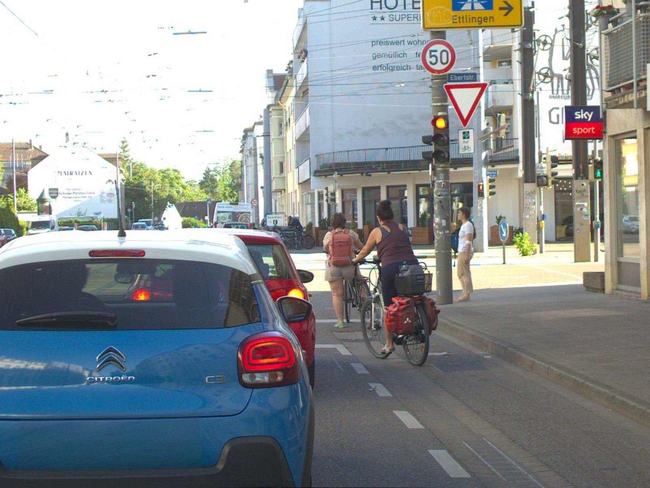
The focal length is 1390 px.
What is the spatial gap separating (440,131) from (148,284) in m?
69.1

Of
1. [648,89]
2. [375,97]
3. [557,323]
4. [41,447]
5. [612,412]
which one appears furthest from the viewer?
[375,97]

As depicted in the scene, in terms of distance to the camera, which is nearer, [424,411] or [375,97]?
[424,411]

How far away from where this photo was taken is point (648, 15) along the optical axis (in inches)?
753

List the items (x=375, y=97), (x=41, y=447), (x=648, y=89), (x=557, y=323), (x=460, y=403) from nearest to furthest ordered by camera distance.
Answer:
1. (x=41, y=447)
2. (x=460, y=403)
3. (x=557, y=323)
4. (x=648, y=89)
5. (x=375, y=97)

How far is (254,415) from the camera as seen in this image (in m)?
5.66

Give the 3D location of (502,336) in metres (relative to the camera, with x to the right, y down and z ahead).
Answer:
(2.11, 1.09, 16.55)

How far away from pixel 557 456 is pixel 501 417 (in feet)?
5.90

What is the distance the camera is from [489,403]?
463 inches

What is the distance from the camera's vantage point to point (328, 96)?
243ft

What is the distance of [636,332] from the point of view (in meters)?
16.0

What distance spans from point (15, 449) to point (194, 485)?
726mm

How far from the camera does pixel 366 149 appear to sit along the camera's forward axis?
73.9 m

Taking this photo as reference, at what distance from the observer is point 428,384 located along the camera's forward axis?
1349 centimetres

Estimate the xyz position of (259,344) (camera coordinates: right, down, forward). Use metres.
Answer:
(-0.27, 0.41, 5.77)

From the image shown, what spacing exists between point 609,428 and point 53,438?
18.6ft

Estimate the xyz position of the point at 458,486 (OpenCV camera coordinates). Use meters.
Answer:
(0.78, 1.40, 8.10)

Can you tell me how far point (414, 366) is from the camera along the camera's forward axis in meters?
15.1

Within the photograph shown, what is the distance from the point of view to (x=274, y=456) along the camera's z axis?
566cm

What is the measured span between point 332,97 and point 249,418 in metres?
68.9

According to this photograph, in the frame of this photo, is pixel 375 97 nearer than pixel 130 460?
No

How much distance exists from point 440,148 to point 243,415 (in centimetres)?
6922
